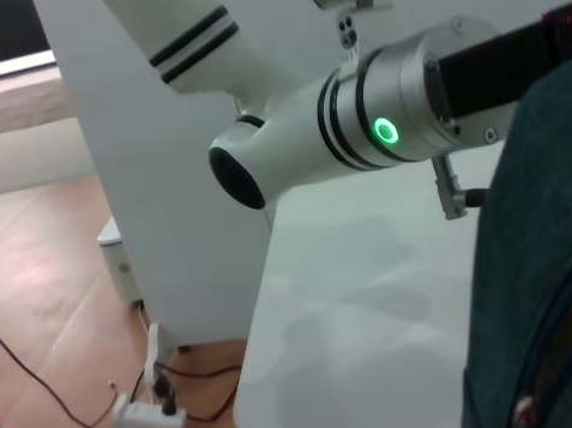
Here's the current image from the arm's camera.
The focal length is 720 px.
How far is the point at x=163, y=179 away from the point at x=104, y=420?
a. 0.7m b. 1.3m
a

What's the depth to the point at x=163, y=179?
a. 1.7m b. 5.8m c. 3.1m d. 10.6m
a

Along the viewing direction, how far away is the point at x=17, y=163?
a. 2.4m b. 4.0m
b

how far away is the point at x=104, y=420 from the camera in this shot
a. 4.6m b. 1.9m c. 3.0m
b

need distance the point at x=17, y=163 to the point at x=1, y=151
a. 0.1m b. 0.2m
b

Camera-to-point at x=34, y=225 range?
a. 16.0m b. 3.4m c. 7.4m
b

